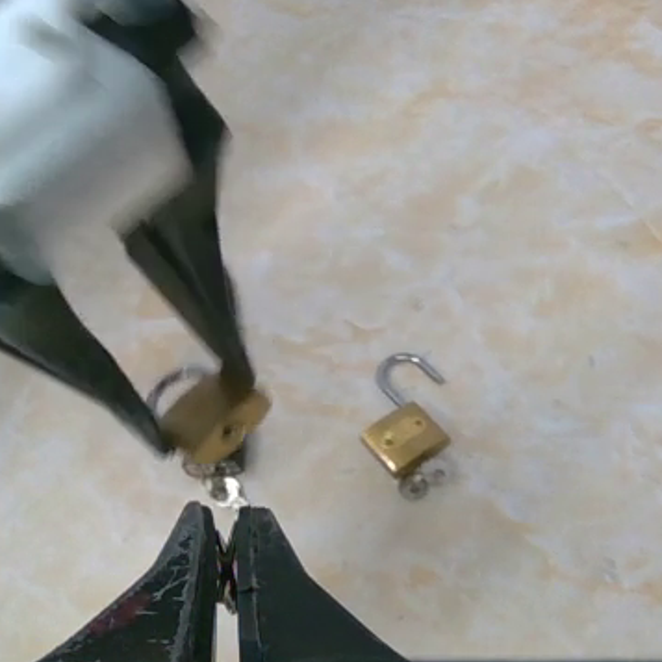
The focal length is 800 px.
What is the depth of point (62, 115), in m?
0.138
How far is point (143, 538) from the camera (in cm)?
46.0
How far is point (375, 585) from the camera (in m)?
0.409
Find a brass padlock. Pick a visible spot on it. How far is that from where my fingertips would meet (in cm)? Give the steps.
Where the fingertips would meet: pixel (236, 520), depth ≈ 14.9 cm
Brass padlock: pixel (407, 440), depth ≈ 42.9 cm
Ahead = object depth - fingertip depth = 42.9 - 14.9 = 28.0 cm
Right of the fingertips ≈ 8.4 cm
Down from the fingertips ≈ -0.4 cm
Straight-line distance = √(ahead² + right² + down²) = √(28.0² + 8.4² + (-0.4)²) = 29.2 cm
